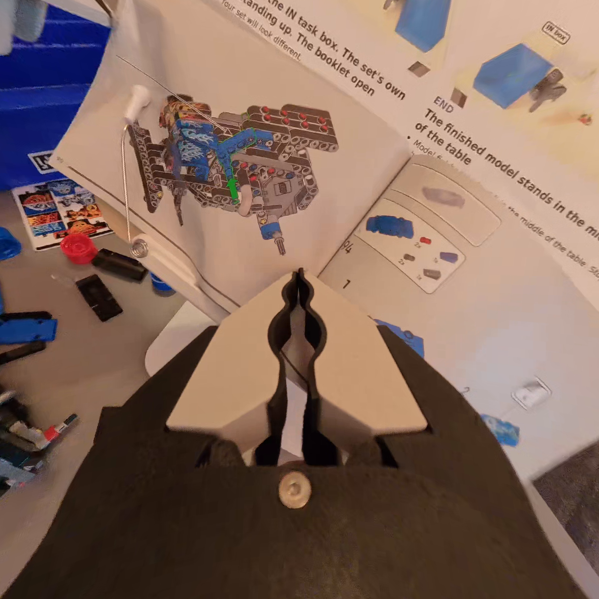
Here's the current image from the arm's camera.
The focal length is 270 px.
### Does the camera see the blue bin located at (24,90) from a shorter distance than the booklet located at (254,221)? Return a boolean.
false

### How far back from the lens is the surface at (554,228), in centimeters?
around 13.7 centimeters

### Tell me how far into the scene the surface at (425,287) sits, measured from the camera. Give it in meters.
around 0.132 meters

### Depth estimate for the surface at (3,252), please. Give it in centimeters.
around 30.1 centimeters

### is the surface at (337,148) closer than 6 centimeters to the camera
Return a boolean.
false

